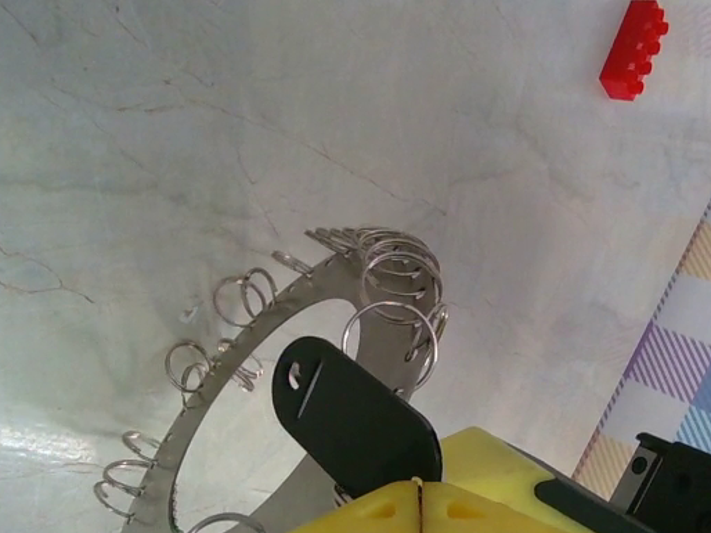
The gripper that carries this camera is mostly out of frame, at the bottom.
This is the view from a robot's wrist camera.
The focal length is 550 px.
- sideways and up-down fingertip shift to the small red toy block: 0.164 meters right, 0.073 meters up.
